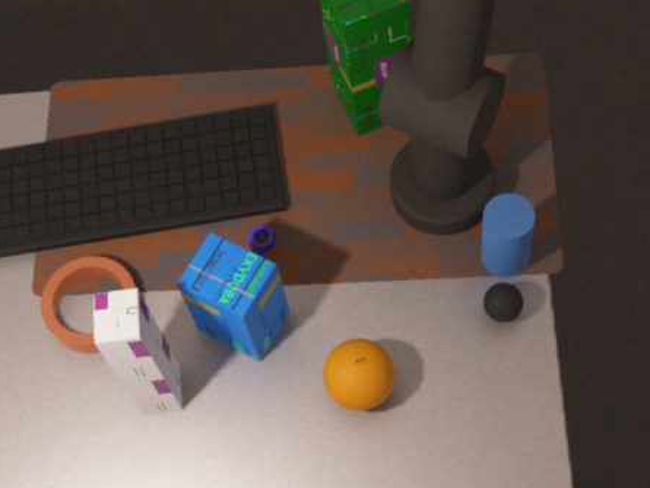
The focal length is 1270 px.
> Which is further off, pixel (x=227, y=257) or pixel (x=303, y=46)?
Pixel (x=303, y=46).
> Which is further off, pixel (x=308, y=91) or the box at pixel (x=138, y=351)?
Pixel (x=308, y=91).
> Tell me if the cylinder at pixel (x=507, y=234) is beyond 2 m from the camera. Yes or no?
No.
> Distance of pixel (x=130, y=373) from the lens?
1.16 m.
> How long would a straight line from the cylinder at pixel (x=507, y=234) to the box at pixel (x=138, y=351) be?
0.37 m.
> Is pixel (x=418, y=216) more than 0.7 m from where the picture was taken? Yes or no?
Yes.
